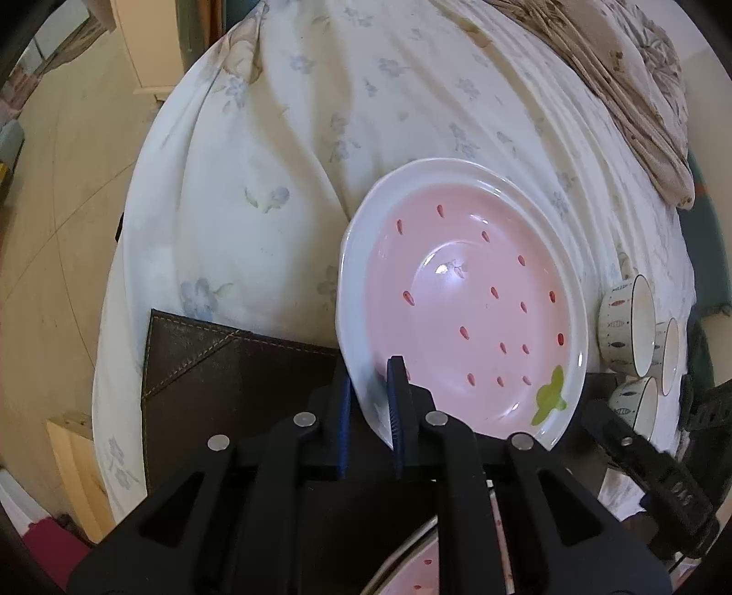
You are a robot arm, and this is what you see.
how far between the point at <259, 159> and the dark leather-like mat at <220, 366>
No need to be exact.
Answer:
Roughly 4 inches.
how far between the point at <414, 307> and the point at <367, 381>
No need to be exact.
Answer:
Roughly 2 inches.
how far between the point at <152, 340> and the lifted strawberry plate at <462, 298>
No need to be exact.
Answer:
Roughly 7 inches.
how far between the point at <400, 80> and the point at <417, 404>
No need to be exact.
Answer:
Roughly 9 inches.
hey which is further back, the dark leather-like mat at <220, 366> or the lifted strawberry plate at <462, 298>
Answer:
The lifted strawberry plate.
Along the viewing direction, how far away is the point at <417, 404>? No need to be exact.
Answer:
Roughly 3 inches.
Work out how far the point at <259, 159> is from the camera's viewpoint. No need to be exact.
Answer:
Roughly 5 inches.
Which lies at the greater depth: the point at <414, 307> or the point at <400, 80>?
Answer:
The point at <400, 80>.
